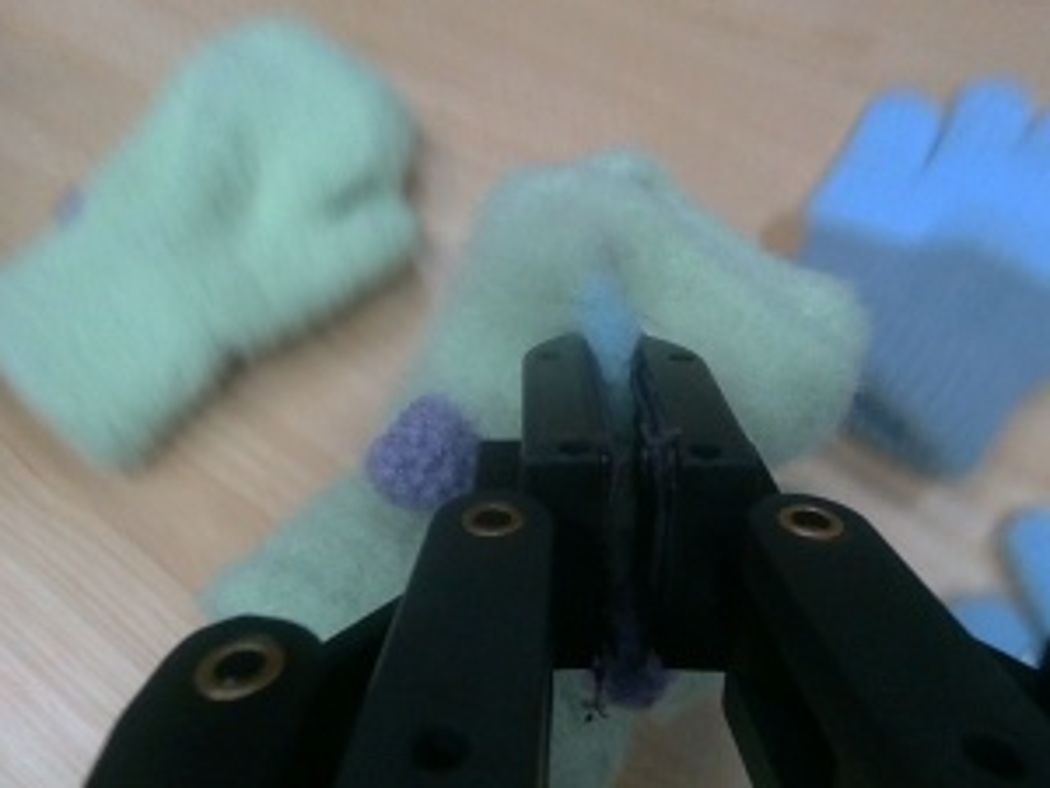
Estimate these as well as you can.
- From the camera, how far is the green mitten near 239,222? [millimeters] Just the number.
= 174
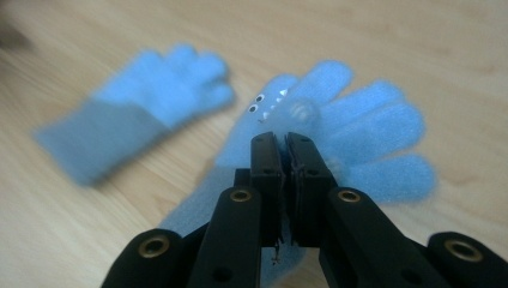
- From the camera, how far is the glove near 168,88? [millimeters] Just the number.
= 187
